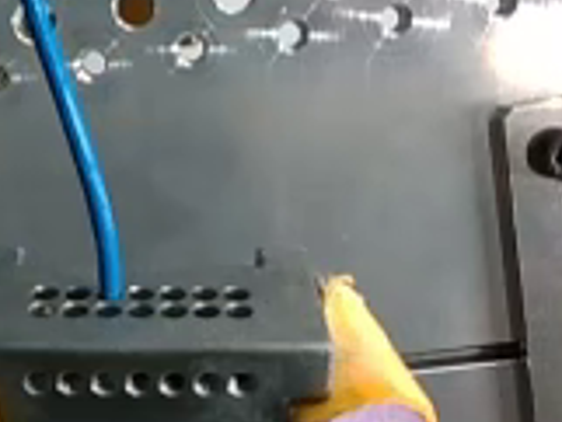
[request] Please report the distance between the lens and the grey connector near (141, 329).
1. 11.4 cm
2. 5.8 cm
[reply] 1
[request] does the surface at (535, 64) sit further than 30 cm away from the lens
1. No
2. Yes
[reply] 1
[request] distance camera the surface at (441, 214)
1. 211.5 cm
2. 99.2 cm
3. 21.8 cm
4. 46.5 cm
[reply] 3
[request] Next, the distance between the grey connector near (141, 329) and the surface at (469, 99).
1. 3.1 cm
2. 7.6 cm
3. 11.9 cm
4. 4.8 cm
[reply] 3
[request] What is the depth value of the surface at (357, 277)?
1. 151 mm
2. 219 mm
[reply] 2
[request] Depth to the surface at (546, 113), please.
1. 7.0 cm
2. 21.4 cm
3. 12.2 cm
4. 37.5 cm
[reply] 2
